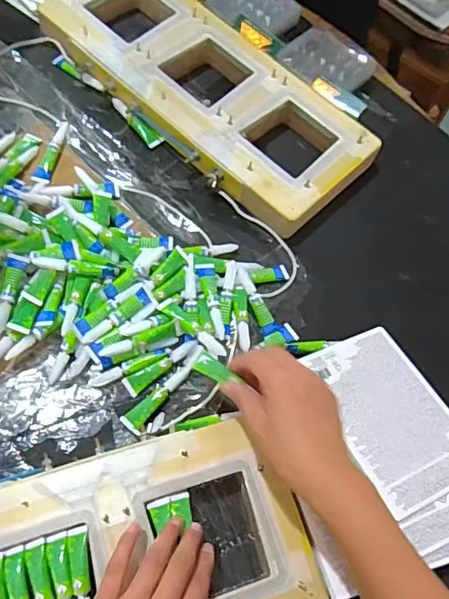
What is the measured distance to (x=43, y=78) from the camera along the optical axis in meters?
0.648

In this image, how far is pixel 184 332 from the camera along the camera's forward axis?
500 mm

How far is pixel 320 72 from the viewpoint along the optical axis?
2.269ft

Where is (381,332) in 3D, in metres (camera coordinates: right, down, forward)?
(0.163, 0.036, 0.537)

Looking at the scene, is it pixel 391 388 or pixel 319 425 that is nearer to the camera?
pixel 319 425

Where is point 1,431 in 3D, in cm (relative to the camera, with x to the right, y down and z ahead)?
(-20.6, 12.2, 45.9)

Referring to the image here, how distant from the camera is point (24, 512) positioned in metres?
0.393

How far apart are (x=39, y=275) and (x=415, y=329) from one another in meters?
0.389

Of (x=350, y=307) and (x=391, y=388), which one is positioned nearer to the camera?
(x=391, y=388)

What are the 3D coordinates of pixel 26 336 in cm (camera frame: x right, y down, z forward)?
(-18.8, 3.5, 47.7)

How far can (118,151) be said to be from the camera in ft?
2.001

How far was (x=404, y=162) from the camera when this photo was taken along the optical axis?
2.164 ft

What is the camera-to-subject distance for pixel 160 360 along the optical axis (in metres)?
0.490

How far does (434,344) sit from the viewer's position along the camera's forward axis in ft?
1.759

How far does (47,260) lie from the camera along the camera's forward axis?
0.509 meters

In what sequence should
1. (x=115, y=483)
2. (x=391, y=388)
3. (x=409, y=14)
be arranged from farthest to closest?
(x=409, y=14) → (x=391, y=388) → (x=115, y=483)

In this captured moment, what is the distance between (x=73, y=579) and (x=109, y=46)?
57.7 cm

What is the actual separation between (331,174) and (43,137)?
0.332 meters

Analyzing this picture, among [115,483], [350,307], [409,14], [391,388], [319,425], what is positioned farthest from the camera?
[409,14]

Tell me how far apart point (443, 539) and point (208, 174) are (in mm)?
431

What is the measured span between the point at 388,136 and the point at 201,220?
28.1 centimetres

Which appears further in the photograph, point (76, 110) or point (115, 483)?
point (76, 110)

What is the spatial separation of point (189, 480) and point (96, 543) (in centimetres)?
9.0
